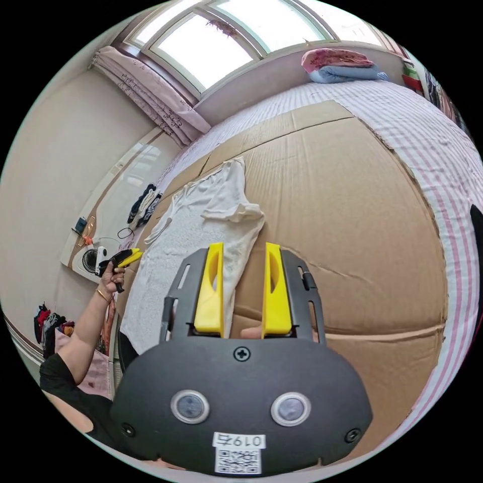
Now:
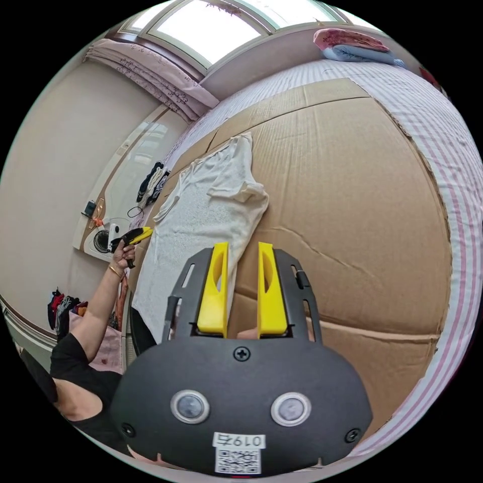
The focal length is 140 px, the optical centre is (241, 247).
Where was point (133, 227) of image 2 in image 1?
[122, 248]
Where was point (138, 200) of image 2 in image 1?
[129, 222]
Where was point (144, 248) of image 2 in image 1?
[134, 271]
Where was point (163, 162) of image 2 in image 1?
[155, 184]
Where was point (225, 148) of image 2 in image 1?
[217, 172]
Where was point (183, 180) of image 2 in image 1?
[176, 202]
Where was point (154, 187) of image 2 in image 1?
[146, 209]
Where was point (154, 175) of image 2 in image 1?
[146, 197]
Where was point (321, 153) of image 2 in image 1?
[310, 174]
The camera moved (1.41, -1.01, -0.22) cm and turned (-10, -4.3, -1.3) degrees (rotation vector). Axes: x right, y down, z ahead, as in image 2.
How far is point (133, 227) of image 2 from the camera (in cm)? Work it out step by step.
Same point in image 1: (122, 248)
Lens distortion: too large to triangulate
Depth by eye ≈ 137.5 cm
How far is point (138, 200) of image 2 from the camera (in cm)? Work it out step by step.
Same point in image 1: (129, 222)
Lens distortion: too large to triangulate
Depth by eye ≈ 126.4 cm
